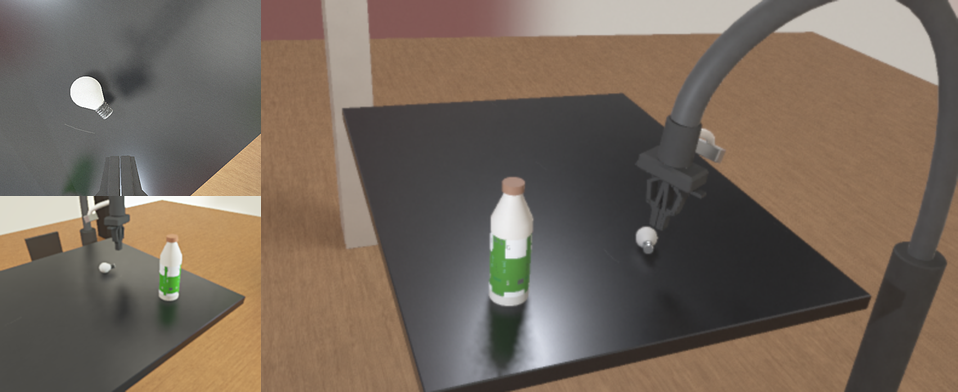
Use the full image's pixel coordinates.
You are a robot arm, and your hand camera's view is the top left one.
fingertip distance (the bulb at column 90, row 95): 71 millimetres.
